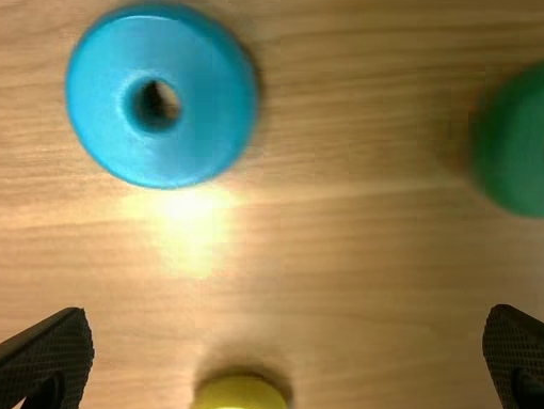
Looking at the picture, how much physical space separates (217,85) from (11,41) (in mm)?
75

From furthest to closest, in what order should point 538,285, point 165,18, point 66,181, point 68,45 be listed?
1. point 538,285
2. point 66,181
3. point 68,45
4. point 165,18

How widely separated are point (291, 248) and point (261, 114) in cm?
5.7

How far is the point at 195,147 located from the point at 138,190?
41mm

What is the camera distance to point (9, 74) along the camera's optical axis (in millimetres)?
145

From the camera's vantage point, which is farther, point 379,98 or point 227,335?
point 227,335

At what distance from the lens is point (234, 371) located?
0.671ft

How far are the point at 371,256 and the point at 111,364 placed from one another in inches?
5.24

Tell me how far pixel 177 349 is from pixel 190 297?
0.103 ft

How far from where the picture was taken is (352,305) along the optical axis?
188mm

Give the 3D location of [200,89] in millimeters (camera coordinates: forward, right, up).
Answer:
(128, -22, 36)

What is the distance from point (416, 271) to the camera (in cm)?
18.0

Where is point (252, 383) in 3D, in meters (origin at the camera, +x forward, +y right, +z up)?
(0.199, -0.009, -0.084)

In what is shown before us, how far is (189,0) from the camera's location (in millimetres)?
135

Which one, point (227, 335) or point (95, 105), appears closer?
point (95, 105)

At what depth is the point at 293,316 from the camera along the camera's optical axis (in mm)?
190

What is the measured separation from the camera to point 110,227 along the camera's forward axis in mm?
171

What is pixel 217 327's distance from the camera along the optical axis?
193 millimetres

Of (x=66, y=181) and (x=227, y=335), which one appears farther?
(x=227, y=335)

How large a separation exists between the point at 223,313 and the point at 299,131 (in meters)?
0.089

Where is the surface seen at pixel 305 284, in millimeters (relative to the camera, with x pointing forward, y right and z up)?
(183, 15, -35)

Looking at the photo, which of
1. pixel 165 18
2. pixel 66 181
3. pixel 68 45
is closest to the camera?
pixel 165 18

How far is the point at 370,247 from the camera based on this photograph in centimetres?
17.5
